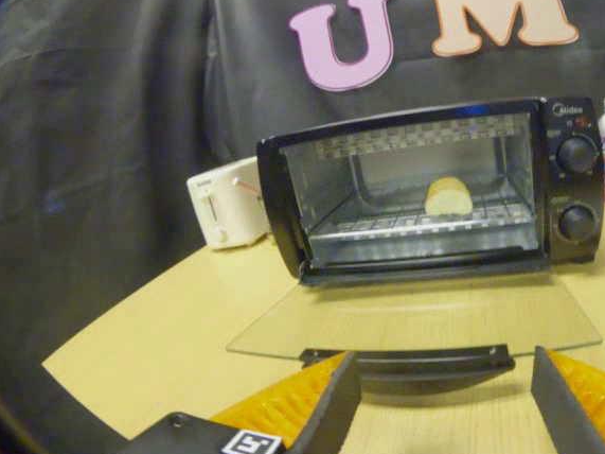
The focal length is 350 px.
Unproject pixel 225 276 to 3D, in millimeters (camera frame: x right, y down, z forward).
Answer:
(-129, 87, 547)

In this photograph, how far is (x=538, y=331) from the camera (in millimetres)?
214

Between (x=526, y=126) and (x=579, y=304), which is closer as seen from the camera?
(x=579, y=304)

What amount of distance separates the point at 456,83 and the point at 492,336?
0.663m

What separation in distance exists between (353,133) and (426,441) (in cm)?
29.6

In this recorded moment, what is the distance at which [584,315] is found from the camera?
0.676ft

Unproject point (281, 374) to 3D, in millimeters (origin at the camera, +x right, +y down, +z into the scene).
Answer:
(-29, 143, 278)

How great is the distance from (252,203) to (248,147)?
44.9cm

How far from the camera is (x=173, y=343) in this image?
1.245ft

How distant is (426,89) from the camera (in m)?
0.699

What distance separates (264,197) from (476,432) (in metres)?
0.312

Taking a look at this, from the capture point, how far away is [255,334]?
35.2cm

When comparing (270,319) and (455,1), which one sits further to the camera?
(455,1)

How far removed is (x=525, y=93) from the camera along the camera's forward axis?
58.7 centimetres

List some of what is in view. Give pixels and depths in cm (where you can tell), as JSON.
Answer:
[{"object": "bread roll", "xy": [448, 196], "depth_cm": 33.9}, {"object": "wooden table", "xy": [131, 334]}]

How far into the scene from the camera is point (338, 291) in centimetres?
38.8

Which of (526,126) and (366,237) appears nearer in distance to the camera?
(526,126)

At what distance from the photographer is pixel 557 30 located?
1.578 feet
